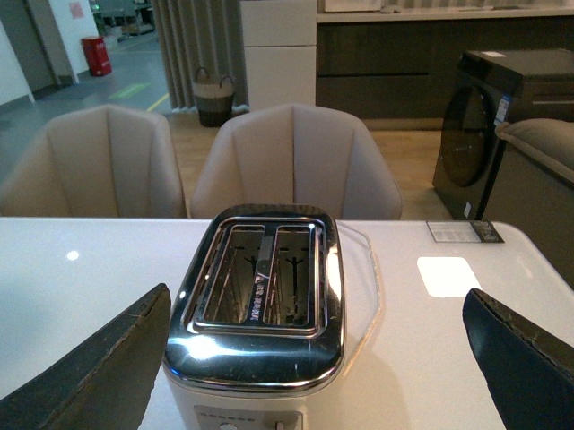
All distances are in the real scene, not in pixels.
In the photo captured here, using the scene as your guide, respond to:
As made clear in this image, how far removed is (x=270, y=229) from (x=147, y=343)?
0.331 metres

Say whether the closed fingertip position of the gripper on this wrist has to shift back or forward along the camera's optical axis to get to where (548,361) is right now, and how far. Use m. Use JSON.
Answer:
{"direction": "back", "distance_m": 0.029}

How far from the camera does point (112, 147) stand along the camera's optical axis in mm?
959

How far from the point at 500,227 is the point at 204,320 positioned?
668 millimetres

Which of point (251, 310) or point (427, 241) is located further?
point (427, 241)

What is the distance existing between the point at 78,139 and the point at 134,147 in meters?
0.157

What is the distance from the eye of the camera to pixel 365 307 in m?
0.552

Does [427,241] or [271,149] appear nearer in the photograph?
[427,241]

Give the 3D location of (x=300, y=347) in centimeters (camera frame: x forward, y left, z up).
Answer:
(27.8, -1.0, -10.0)

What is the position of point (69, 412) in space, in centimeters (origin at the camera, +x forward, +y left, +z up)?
(6.0, 3.7, -3.3)

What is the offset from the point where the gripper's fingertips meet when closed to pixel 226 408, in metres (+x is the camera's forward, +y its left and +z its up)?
(0.170, 0.054, -0.122)

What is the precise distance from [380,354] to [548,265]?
386 mm

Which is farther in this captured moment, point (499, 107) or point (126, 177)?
point (499, 107)

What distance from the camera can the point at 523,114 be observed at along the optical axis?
4.944ft

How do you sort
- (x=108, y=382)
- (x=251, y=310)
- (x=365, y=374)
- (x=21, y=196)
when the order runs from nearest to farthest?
(x=108, y=382), (x=251, y=310), (x=365, y=374), (x=21, y=196)

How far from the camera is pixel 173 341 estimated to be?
28.7 cm

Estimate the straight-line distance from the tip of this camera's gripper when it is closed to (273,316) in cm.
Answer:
23.0

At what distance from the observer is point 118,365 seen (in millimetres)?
73

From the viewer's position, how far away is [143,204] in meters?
0.971

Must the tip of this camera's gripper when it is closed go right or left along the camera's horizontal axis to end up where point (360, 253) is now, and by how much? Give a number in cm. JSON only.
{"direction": "right", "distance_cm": 13.0}

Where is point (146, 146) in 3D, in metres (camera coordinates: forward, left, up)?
(0.925, 0.366, 0.189)

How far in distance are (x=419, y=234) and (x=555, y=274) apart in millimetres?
235

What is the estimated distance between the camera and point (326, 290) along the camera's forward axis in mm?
326

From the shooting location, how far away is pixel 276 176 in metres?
0.915

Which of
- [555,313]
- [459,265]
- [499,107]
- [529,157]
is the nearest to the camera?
[555,313]

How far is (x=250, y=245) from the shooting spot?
0.415 meters

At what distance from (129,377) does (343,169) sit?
2.764ft
